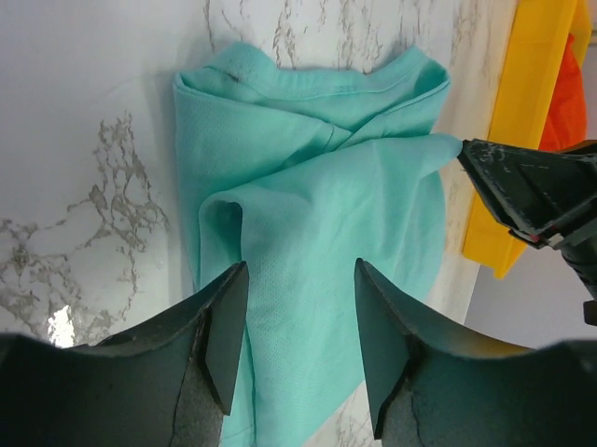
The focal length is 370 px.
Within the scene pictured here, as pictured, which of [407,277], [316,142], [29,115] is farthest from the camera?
[407,277]

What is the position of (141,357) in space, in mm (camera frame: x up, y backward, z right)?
(-20, -56, -25)

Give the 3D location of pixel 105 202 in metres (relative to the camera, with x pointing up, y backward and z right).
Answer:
(0.008, -0.131, -0.071)

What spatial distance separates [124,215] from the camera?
5.41 inches

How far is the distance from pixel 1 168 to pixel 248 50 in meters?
0.094

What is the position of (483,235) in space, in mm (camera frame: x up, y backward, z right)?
(-15, -519, 257)

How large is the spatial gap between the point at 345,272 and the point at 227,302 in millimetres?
118

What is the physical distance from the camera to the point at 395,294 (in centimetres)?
10.4

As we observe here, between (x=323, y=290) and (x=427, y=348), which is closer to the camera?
(x=427, y=348)

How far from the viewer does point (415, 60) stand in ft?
0.832

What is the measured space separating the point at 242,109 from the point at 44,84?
6.6cm

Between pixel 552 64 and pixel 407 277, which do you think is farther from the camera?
pixel 552 64

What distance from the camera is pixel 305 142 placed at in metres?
0.184

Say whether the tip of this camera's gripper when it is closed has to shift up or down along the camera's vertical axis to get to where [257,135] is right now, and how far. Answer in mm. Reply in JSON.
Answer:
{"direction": "up", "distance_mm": 57}

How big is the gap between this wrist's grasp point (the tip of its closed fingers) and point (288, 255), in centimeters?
1.4

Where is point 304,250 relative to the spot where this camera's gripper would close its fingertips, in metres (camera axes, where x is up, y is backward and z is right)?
(0.007, -0.018, 0.002)

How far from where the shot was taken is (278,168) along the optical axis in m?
0.177

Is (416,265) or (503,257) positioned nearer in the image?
(416,265)

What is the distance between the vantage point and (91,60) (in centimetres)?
11.6

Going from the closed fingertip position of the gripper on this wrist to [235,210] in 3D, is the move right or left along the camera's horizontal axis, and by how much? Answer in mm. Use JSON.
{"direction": "left", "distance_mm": 28}

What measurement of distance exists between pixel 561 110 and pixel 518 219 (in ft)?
1.477

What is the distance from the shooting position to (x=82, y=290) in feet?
0.435

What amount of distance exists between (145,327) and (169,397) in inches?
0.94

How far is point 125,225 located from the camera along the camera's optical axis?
13.9cm

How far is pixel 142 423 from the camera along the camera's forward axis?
59 mm

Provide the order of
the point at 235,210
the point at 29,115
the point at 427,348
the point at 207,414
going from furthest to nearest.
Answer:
the point at 235,210 > the point at 29,115 > the point at 207,414 > the point at 427,348

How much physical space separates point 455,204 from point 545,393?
18.06 inches
